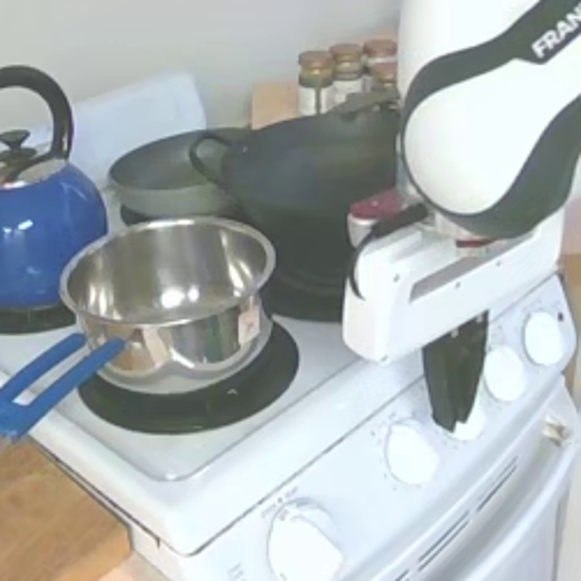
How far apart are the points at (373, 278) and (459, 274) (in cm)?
7.6
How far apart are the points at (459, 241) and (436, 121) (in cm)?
17.1
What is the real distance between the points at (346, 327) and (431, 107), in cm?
19.8
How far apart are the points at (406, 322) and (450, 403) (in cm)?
11.5
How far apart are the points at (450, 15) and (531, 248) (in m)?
0.211
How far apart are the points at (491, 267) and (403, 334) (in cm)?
9.1
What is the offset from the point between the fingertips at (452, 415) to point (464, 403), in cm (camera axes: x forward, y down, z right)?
-1.1, -1.2, 0.6
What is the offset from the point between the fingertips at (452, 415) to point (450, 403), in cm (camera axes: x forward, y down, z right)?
-1.9, -1.4, -0.7
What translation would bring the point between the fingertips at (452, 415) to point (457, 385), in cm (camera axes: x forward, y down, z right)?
-2.7, -2.9, -0.4
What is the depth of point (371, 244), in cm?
57.4
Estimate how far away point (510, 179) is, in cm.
43.7
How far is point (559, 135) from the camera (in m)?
0.418
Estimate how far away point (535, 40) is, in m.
0.416
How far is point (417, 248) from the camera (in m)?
0.581
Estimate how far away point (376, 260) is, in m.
0.576
